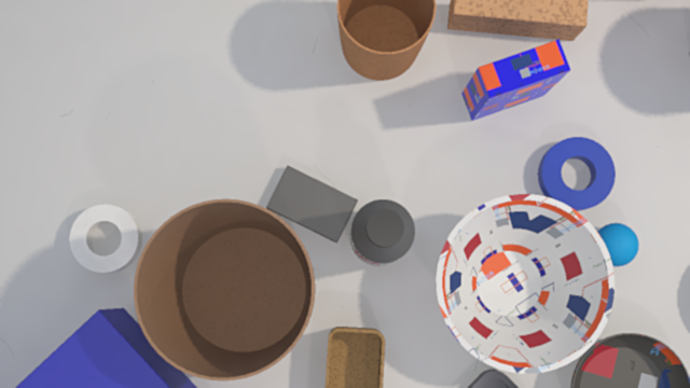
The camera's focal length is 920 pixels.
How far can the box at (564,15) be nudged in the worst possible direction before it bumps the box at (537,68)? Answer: 30mm
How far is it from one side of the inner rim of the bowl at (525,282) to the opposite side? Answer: 140mm
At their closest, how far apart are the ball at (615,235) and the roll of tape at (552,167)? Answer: 19mm
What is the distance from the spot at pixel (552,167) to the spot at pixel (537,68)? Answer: 115mm
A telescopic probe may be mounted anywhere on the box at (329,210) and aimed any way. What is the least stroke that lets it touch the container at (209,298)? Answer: 15mm
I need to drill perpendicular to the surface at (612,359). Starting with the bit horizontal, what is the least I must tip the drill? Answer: 90°
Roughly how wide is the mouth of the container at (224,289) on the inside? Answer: 132mm
